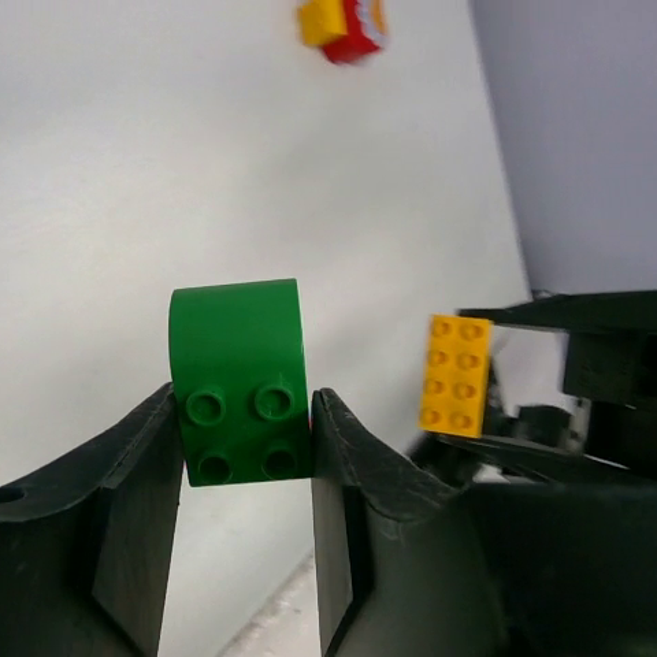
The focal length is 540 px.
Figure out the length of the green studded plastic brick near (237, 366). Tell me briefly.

Somewhere around 5.0 cm.

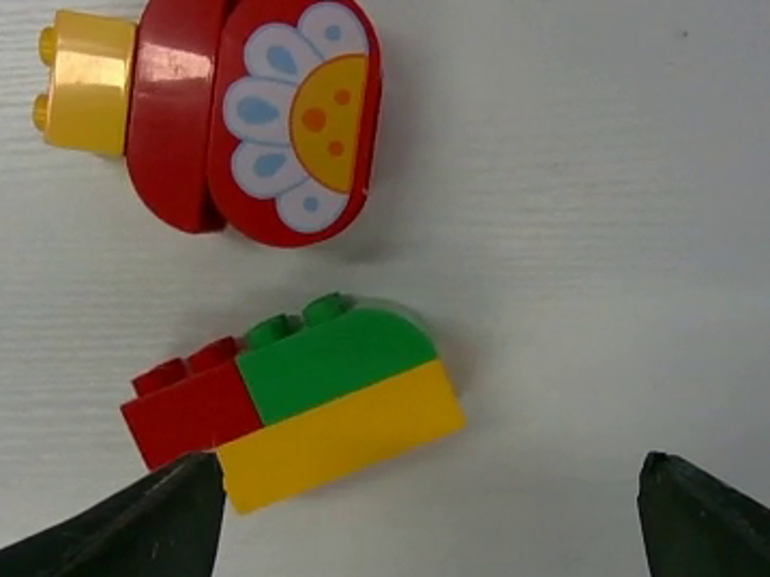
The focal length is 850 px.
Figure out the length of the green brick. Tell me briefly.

Somewhere around 4.3 cm.

